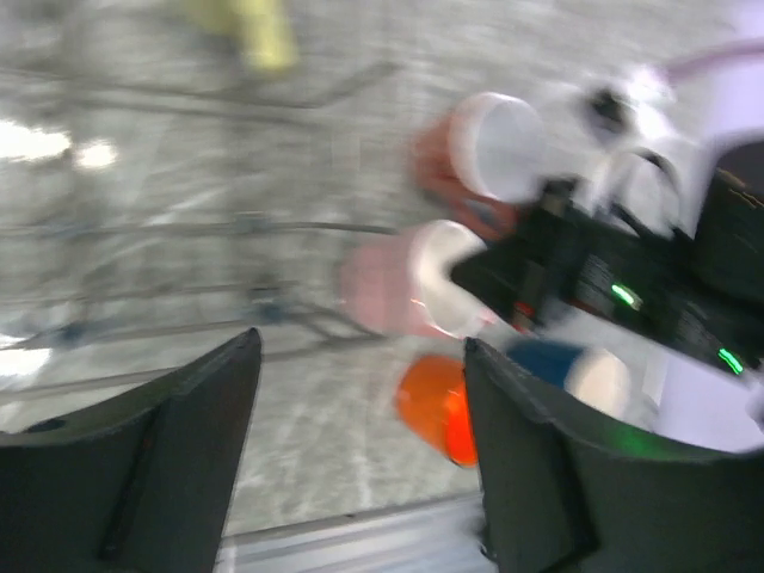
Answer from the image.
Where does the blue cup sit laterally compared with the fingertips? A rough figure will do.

right by 214mm

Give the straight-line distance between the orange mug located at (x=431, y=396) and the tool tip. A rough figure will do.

roughly 286mm

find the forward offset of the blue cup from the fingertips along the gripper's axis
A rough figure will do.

roughly 149mm

